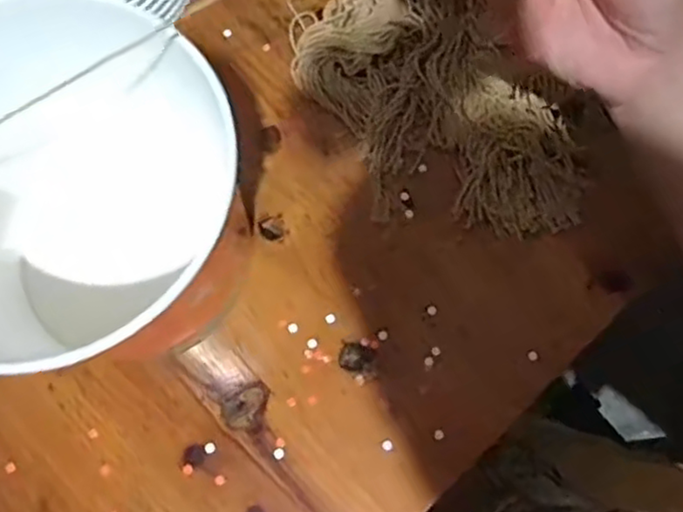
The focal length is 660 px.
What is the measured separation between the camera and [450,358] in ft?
1.242

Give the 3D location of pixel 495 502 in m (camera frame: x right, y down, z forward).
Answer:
(0.091, 0.145, 0.388)

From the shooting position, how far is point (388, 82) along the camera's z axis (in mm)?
411

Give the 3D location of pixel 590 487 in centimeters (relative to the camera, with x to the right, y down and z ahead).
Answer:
(14.1, 13.1, 37.0)

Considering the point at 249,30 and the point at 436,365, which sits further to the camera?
the point at 249,30

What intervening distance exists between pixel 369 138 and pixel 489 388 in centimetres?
16.6

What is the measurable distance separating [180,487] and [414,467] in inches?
5.03

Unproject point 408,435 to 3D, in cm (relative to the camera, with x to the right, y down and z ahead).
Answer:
(3.8, 9.9, 36.8)

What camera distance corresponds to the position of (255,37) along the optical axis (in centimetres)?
44.0

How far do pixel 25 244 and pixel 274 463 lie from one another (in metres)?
0.192

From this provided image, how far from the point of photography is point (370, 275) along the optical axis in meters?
0.396

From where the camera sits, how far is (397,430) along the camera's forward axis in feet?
1.210

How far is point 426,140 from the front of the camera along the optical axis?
15.99 inches

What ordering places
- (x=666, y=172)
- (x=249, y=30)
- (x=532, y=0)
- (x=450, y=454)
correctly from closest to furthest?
(x=532, y=0)
(x=666, y=172)
(x=450, y=454)
(x=249, y=30)

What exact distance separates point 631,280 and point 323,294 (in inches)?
7.20

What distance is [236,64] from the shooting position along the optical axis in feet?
1.432

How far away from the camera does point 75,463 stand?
378 millimetres

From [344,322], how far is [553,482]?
162 millimetres

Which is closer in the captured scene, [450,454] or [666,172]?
[666,172]

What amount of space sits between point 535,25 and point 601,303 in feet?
0.576

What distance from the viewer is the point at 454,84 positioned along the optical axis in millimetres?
394

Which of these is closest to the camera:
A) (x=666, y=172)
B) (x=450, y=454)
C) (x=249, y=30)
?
(x=666, y=172)

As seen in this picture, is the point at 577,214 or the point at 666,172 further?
the point at 577,214
